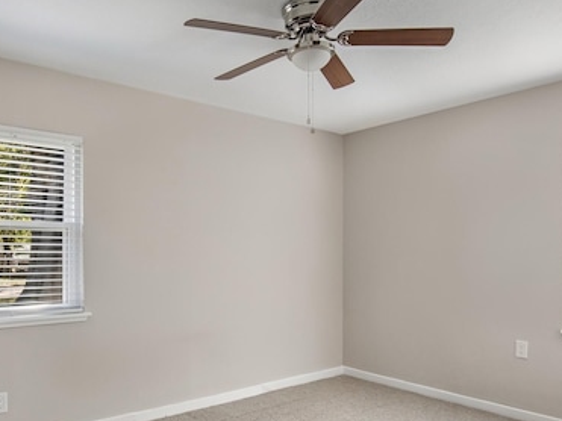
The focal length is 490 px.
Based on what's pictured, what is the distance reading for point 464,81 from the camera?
12.4 feet

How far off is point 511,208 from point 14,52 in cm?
366

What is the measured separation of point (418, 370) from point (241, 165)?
2.39 meters

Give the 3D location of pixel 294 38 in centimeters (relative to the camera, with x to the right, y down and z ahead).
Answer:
(5, -82, 247)

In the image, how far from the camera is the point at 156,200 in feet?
12.0

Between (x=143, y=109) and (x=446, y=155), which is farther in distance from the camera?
(x=446, y=155)

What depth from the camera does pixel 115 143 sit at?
3437mm

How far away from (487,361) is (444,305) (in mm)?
539

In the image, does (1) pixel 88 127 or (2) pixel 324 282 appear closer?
(1) pixel 88 127

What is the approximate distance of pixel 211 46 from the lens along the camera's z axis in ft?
9.62

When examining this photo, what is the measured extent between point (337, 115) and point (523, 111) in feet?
4.57

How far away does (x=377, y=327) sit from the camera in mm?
4836

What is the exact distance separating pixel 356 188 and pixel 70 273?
2.96 m

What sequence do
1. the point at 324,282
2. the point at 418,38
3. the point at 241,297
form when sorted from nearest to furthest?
the point at 418,38
the point at 241,297
the point at 324,282

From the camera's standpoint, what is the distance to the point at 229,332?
4105 millimetres

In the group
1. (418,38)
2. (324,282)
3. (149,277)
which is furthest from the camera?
(324,282)

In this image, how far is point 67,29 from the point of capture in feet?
8.59

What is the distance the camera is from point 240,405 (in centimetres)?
392

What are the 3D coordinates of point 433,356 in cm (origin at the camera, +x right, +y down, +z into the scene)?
(129, 127, 441)

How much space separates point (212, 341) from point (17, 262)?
1708mm

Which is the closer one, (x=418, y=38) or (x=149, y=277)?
(x=418, y=38)

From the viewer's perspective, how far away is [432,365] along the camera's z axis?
442 centimetres

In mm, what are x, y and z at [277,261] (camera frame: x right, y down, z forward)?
(-45, 472, 4551)
